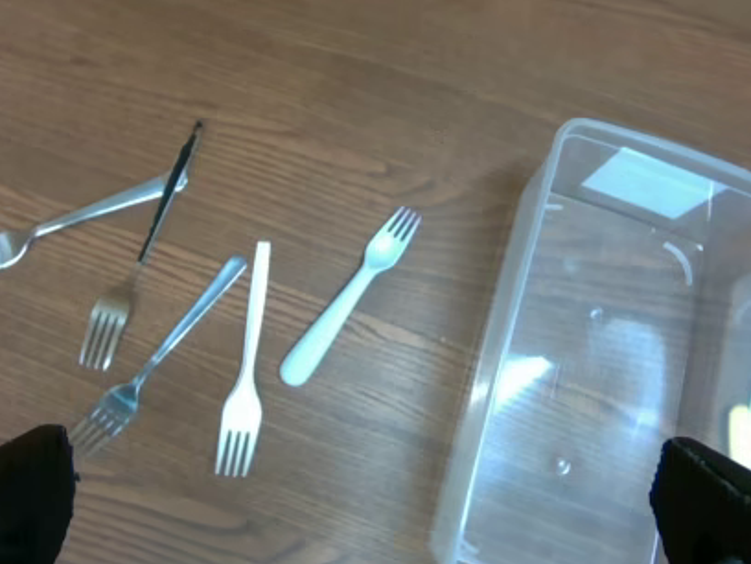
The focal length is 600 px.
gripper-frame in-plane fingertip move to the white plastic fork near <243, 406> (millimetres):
87 left, 217 down
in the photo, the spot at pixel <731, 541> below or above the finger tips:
below
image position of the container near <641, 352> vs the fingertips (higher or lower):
higher
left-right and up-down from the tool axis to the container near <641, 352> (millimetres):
215 right, 209 down
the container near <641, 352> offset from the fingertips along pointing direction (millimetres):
312
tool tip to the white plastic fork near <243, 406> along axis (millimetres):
260
